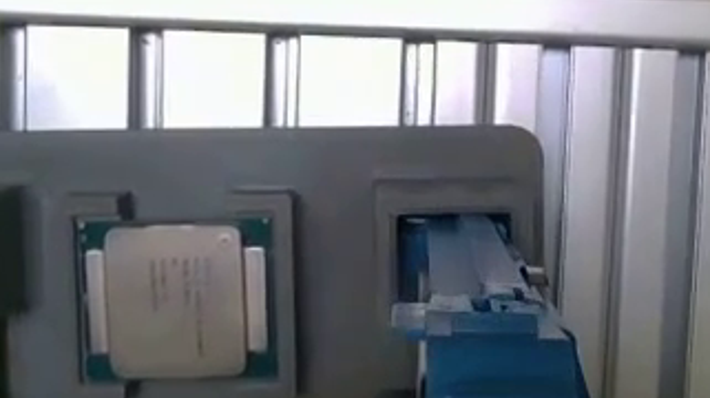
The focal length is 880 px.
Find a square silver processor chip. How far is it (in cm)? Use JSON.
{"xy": [173, 277], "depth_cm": 23.4}
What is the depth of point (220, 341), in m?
0.237
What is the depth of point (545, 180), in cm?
25.6
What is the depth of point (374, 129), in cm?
24.8
